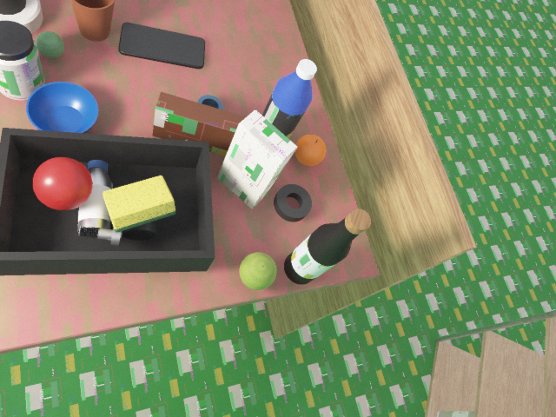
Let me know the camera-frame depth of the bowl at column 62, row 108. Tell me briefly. About 0.766 m.
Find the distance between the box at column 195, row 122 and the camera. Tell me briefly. Roughly 0.749 m from the viewpoint.
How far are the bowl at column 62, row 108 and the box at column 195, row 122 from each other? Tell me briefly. Around 0.233 m.
